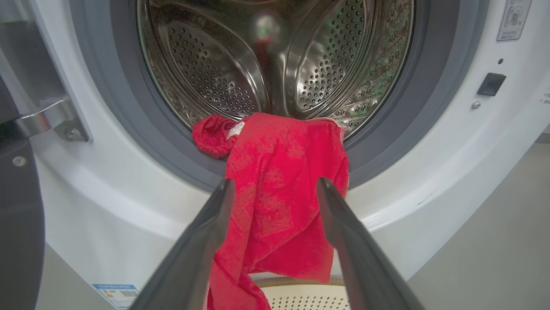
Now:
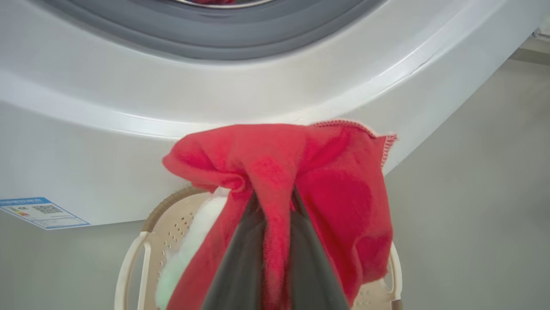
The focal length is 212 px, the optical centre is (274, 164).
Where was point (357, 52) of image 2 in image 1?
[372, 198]
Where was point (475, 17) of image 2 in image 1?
[451, 181]
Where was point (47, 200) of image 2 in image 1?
[134, 287]
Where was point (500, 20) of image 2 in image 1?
[471, 181]
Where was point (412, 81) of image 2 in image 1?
[416, 214]
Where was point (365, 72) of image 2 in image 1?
[379, 209]
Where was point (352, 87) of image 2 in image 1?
[371, 217]
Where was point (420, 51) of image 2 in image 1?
[418, 198]
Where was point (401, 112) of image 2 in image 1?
[413, 234]
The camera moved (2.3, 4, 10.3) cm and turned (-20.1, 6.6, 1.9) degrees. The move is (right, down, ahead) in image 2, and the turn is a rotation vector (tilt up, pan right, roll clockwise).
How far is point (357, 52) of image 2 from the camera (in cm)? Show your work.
Match in image 1: (372, 198)
Lens distortion: small
Without the rotation = (372, 198) rotated by (20.1, -6.6, -1.9) degrees = (344, 120)
Parallax in y = 120 − 52 = 68 px
Pixels from centre = 120 − 164 = -44 px
Depth = (focal length × move down − pixels from centre × move ahead) / parallax = (212 × 4 − (-44) × 10.3) / 68 = (848 − (-453.2)) / 68 = 1301.2 / 68 = 19.1 cm
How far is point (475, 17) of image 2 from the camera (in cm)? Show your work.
Match in image 1: (451, 181)
Lens distortion: too large to triangulate
Depth ≈ 15.5 cm
